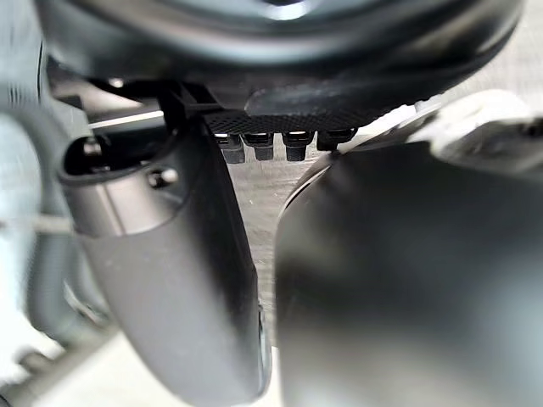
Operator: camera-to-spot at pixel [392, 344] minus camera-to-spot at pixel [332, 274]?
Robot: -2.3 cm
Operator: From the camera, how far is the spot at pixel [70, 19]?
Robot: 3.9 cm
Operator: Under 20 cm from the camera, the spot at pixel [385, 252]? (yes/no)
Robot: Yes
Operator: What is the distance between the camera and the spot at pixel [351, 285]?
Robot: 7.7 cm
